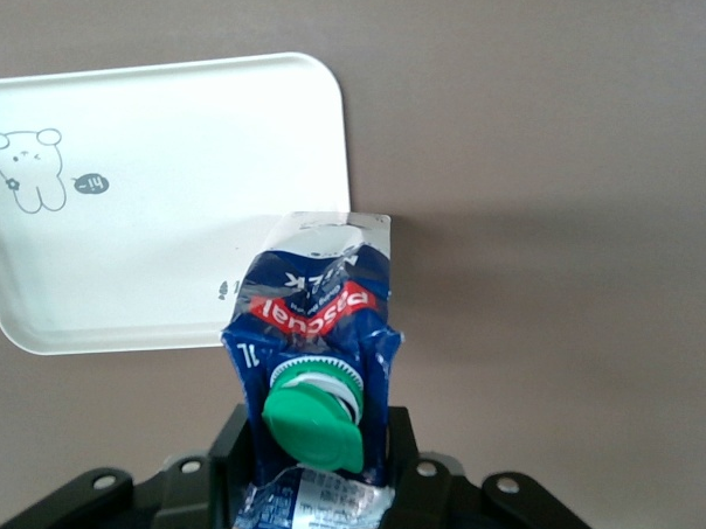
[request] What's the distance to the point at (636,216) from the camera position in cm? Number only.
[reply] 34.8
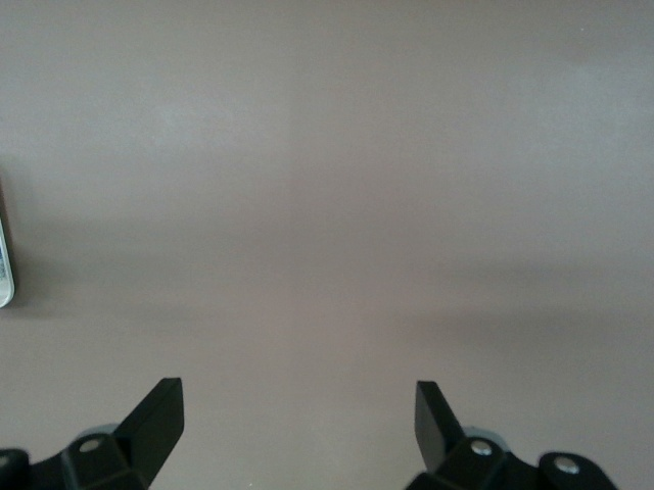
[request] What's the distance to the point at (128,464) from the camera position in cm? Number only.
[reply] 10.8
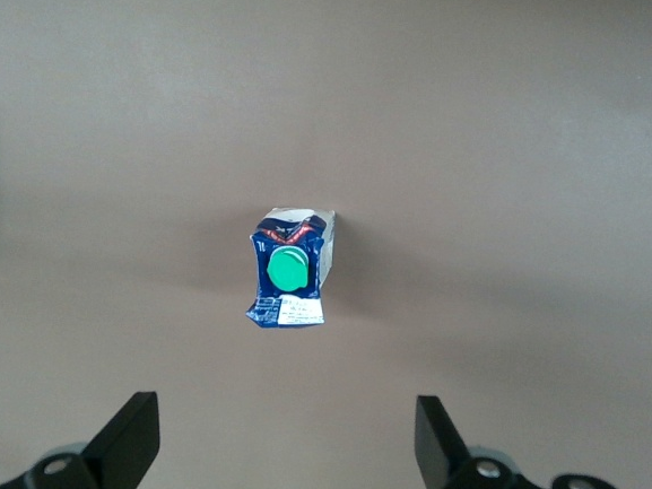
[request] What's the distance to the point at (105,190) from the camera position in cm? Number only.
[reply] 53.5
